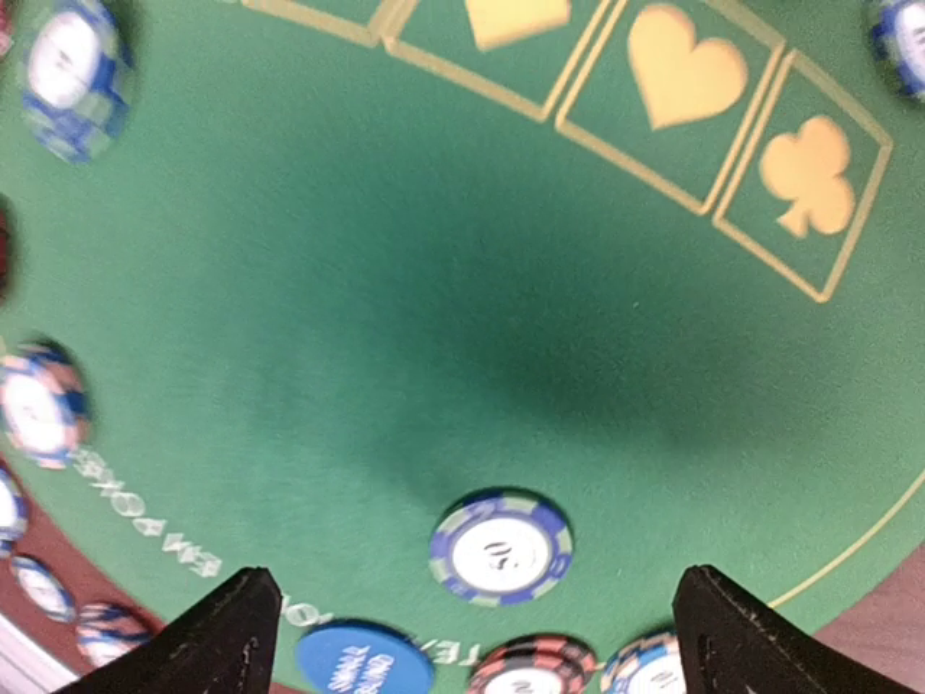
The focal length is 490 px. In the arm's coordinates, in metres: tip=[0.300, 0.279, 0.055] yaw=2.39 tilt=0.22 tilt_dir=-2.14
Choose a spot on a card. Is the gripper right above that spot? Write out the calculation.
Card: at (662, 100)
Where the gripper would land: (482, 521)
Gap right in the picture ≈ 0.045 m
Gap up in the picture ≈ 0.107 m
Picture right, in the arm's axes = (cos(yaw), sin(yaw)) = (cos(2.39), sin(2.39)) = (-0.731, 0.683)
Picture up, in the arm's axes = (-sin(yaw), cos(yaw)) = (-0.683, -0.731)
Move = gap right × picture right + gap up × picture up = 0.045 × (-0.731, 0.683) + 0.107 × (-0.683, -0.731) = (-0.106, -0.047) m
Target = tip + move = (0.300, 0.279) + (-0.106, -0.047) = (0.194, 0.232) m
Distance to move = √((-0.106)² + (-0.047)²) = 0.116 m
Lined up (within 0.02 m)? 0.116 ≥ 0.02, so no
